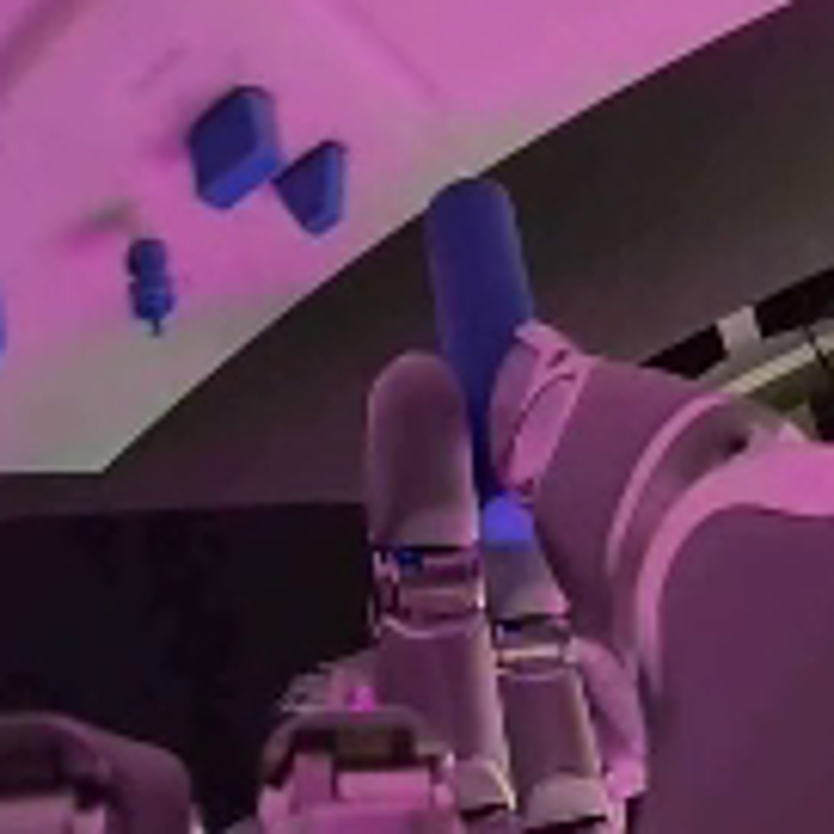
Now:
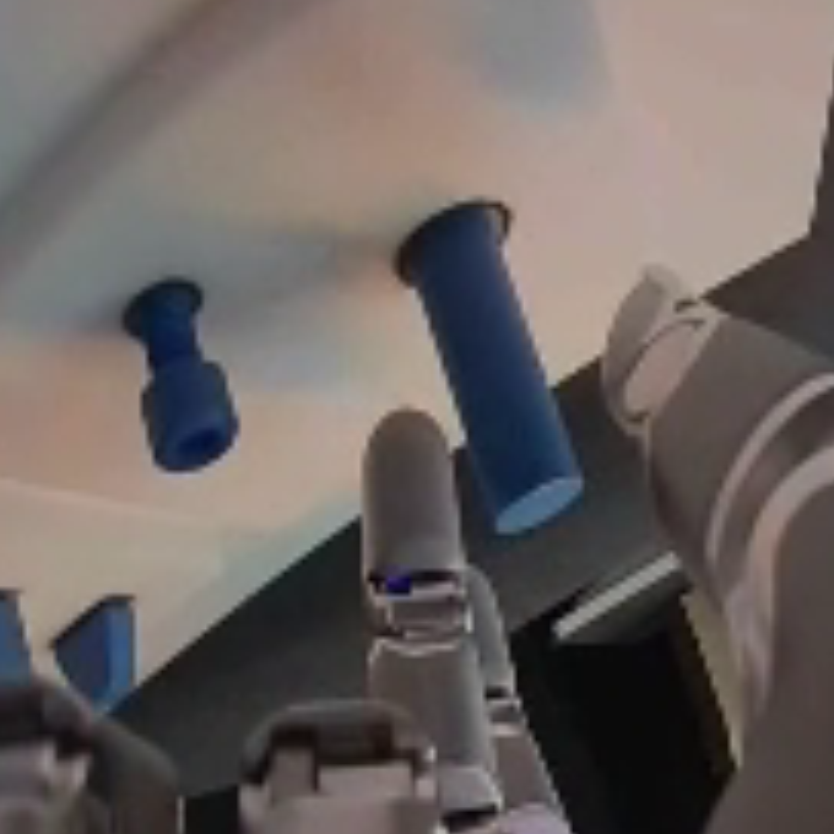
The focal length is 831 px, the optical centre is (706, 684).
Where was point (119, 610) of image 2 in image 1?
[337, 158]
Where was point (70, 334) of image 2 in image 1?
out of view
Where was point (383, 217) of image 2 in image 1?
out of view
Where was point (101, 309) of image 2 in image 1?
out of view
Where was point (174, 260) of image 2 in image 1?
out of view
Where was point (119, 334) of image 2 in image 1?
out of view
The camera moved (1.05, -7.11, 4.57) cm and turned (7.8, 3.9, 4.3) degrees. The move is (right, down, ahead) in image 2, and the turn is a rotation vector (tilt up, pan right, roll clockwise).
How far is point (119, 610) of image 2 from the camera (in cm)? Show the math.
In image 1: (337, 158)
Lens distortion: too large to triangulate
Depth ≈ 16.8 cm
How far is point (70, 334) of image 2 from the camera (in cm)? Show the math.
In image 1: out of view, so can't triangulate
Depth ≈ 9.3 cm
